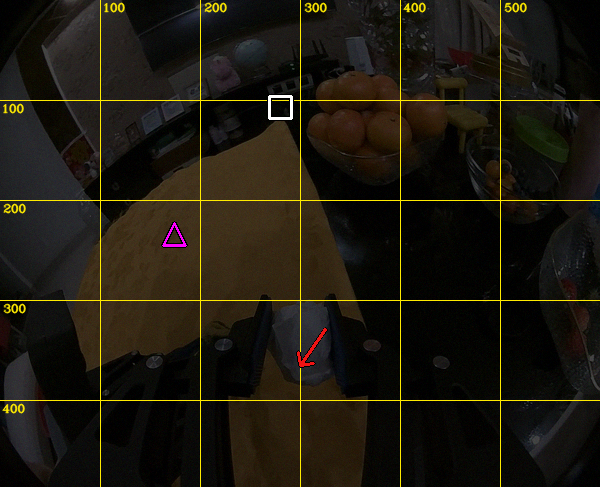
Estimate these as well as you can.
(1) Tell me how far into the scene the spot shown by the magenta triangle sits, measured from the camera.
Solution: around 33.3 cm
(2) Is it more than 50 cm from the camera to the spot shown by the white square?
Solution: yes
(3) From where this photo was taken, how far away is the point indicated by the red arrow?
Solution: around 8.7 cm
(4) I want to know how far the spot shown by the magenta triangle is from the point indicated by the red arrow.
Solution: around 32.4 cm
